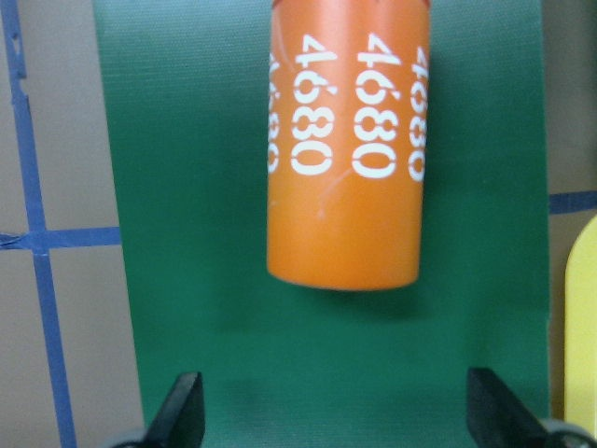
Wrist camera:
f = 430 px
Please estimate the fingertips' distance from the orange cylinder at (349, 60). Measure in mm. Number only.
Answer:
111
